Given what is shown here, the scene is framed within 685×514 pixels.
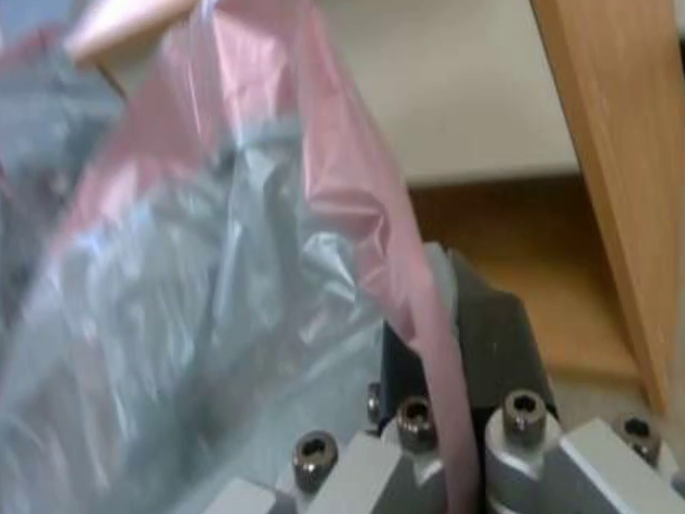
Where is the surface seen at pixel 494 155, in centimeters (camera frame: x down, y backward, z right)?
(-5.3, -35.6, 10.5)

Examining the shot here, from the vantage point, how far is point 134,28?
0.394 meters

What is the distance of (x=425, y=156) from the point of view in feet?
1.269

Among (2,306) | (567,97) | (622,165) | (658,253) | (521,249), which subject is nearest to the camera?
(567,97)

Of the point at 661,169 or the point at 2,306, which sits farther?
the point at 2,306

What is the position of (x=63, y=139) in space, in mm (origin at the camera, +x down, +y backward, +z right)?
(-148, -935, -456)

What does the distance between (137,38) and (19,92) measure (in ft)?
2.108

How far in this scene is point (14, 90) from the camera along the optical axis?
3.009 ft

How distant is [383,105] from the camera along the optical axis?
1.200 ft

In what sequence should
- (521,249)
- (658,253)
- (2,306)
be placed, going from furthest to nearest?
(2,306), (521,249), (658,253)

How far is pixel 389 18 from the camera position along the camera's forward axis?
12.09 inches

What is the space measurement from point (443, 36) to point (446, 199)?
1.296ft

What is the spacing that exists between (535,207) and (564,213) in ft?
0.117

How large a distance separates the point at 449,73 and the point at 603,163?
10.5cm

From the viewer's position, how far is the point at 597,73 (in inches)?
11.94

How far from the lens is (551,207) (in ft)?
1.917

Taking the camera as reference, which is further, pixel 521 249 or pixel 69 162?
pixel 69 162

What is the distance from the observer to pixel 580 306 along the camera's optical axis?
0.514 m

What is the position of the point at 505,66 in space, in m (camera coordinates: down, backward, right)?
(-0.083, -0.296, 0.094)

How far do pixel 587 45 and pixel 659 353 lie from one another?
270mm

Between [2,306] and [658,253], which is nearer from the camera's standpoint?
[658,253]

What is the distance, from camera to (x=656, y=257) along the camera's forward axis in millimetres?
446

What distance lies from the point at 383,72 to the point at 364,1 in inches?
1.79
